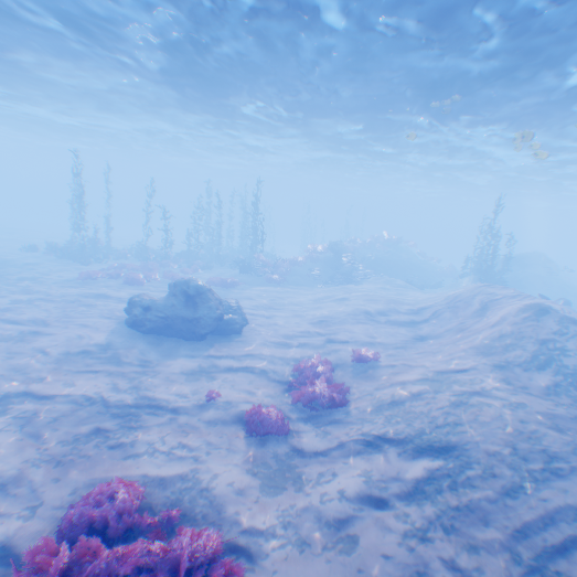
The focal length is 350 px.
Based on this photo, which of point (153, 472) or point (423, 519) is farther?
point (153, 472)

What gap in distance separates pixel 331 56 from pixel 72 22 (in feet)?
37.6

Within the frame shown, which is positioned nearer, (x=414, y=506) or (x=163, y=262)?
(x=414, y=506)

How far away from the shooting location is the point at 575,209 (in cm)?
6670

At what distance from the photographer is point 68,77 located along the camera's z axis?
23463 mm

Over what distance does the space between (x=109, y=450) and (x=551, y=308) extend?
14502 mm

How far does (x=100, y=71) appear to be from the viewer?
70.4 ft

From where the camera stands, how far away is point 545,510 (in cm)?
558

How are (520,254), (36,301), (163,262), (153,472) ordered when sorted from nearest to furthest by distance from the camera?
(153,472) < (36,301) < (163,262) < (520,254)

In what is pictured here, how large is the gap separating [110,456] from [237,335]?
8.35m

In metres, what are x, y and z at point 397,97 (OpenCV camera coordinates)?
(6.25, -10.85, 19.86)

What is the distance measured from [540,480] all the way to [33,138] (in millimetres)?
69571

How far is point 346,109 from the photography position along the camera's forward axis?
75.8 ft

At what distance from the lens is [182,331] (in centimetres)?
1509

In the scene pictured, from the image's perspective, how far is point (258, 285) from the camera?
27015 mm

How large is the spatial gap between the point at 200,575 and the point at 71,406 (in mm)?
6078

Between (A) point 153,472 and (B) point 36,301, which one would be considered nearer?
(A) point 153,472

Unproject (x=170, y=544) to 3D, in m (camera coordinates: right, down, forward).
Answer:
(-1.82, 3.98, 5.55)

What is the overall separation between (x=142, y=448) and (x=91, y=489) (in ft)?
4.43

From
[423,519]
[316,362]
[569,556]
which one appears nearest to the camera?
[569,556]

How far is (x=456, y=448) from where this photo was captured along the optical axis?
24.1ft

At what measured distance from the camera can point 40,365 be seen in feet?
37.8

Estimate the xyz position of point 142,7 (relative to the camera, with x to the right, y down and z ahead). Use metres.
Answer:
(-5.56, -10.80, 13.75)
